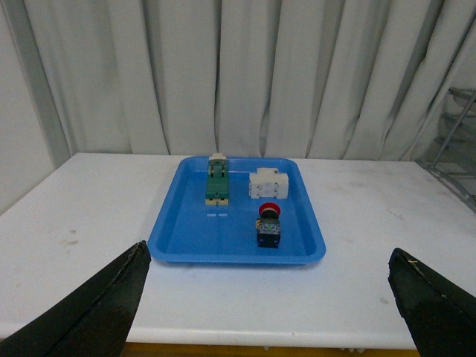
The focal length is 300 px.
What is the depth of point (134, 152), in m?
0.745
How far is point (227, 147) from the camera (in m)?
0.731
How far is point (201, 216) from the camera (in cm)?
54.6
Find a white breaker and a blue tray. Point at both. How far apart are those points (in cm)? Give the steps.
White breaker: pixel (268, 182), depth ≈ 58.1 cm
Blue tray: pixel (192, 232), depth ≈ 50.6 cm
Difference in the image plane ≈ 16.2 cm
Depth difference = 58.1 - 50.6 = 7.5 cm
Distance = √(difference in the image plane² + depth difference²) = √(16.2² + 7.5²) = 17.9 cm
